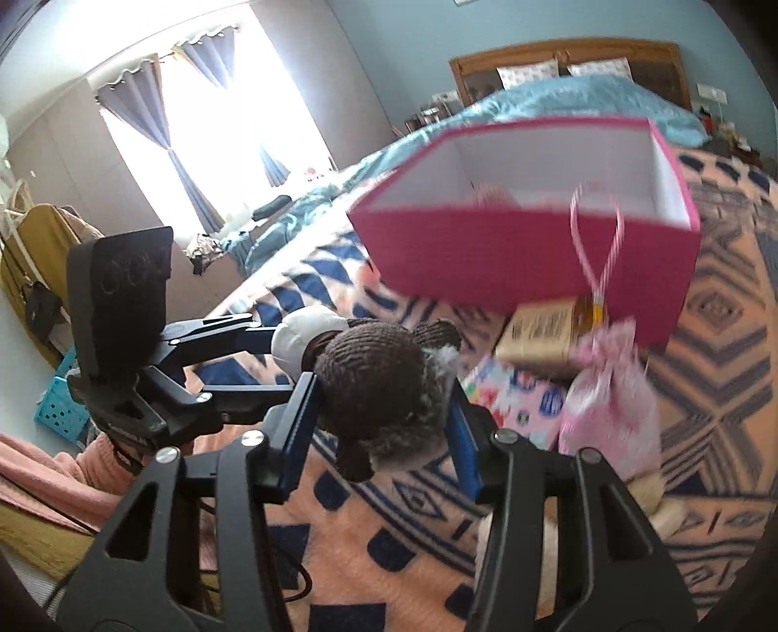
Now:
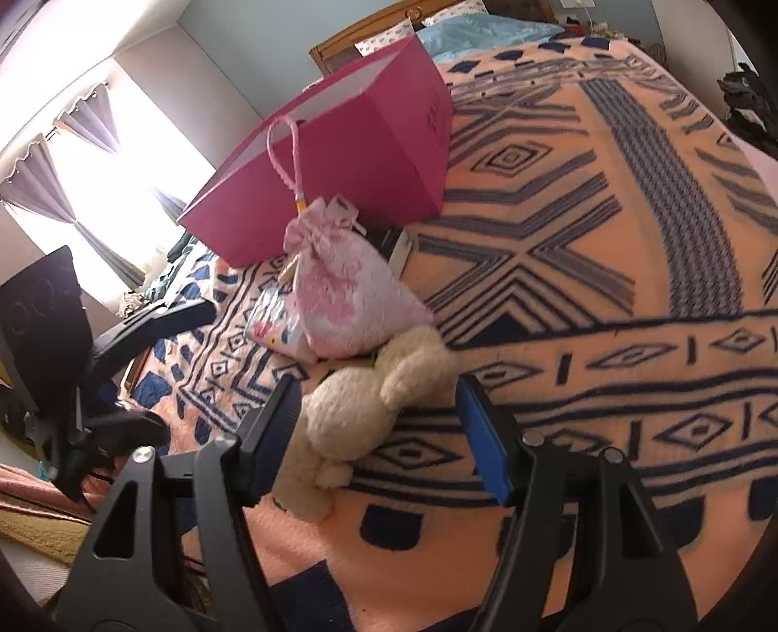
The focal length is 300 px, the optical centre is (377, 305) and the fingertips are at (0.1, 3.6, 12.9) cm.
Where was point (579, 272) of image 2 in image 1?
[744, 448]
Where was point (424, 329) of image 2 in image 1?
[659, 478]
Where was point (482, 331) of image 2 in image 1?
[682, 483]
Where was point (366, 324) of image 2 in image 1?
[629, 468]
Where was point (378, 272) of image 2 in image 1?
[655, 421]
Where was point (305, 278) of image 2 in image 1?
[602, 409]
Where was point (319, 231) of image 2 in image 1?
[625, 361]
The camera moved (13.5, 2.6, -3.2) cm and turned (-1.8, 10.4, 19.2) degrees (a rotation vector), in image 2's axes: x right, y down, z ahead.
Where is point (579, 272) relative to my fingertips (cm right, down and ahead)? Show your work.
Same point in image 1: (744, 448)
Lens distortion: too large to triangulate
Depth by eye: about 12.9 cm
Right of the camera: about 10.5 cm
Down from the camera: about -1.7 cm
Offset = (right, down, depth) - fingertips = (10.5, -1.7, 12.9) - (0.1, 3.6, 12.9) = (10.4, -5.3, 0.0) cm
Between the fingers? no
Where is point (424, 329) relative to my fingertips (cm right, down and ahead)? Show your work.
Same point in image 1: (659, 478)
Lens distortion: too large to triangulate
Depth by eye: about 14.6 cm
Right of the camera = (x - centre x) * depth / focal length = (424 - 377) * 14.6 / 300 = 2.3 cm
Down from the camera = (y - centre y) * depth / focal length = (329 - 305) * 14.6 / 300 = 1.2 cm
Offset = (right, down, depth) - fingertips = (2.3, 1.2, 14.6) - (0.1, 3.6, 12.9) = (2.2, -2.4, 1.7) cm
Between the fingers? no
